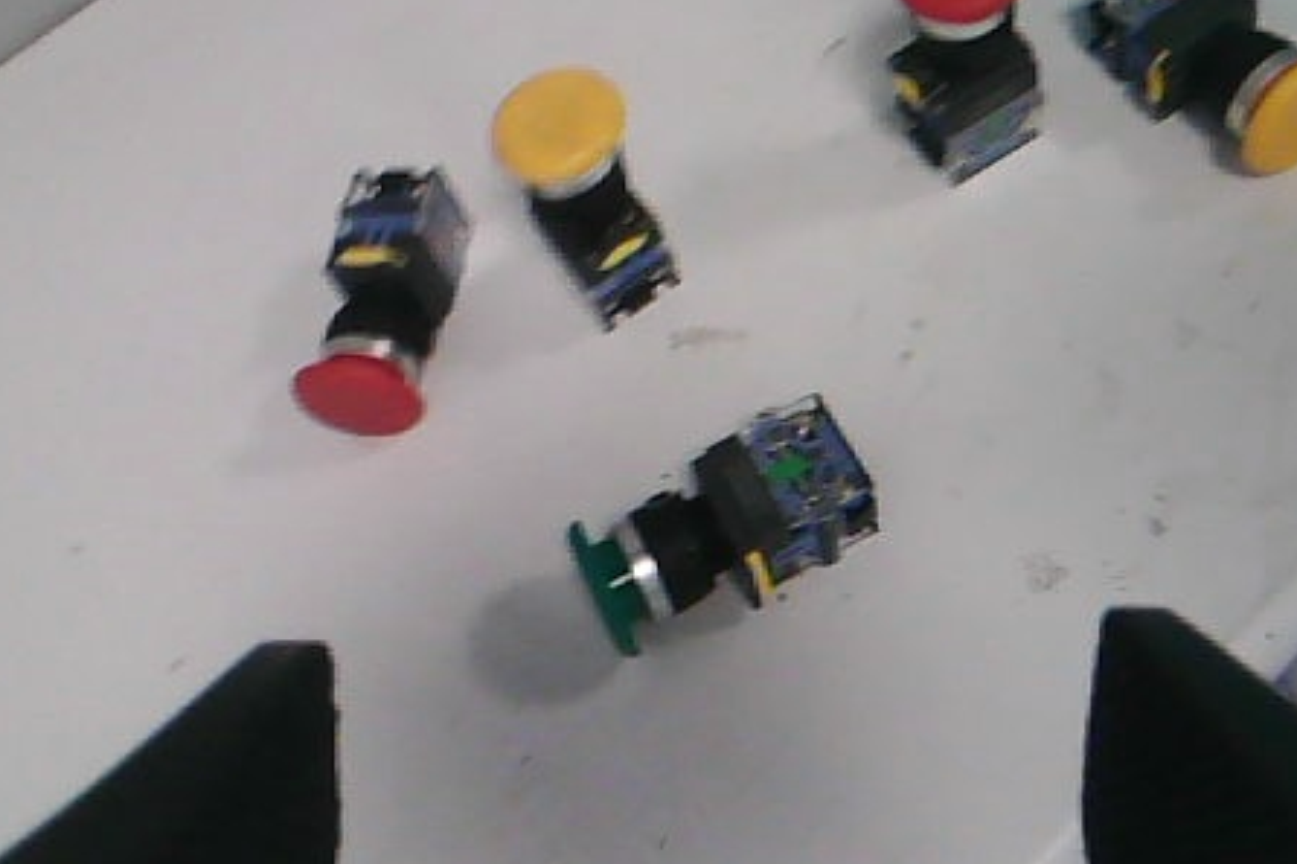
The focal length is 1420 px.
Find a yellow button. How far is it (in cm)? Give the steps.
Position in the image: (562, 120)
Opposite edges: (497, 156), (620, 95)
Size in the image = √((620 − 497)² + (156 − 95)²) = 137 px
Real size ≈ 3.8 cm
Depth = focal length × real size ÷ size in the image = 1420 × 3.8 ÷ 137 = 39.4 cm
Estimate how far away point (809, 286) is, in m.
0.434
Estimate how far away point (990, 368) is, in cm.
40.7
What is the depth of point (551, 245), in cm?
42.4
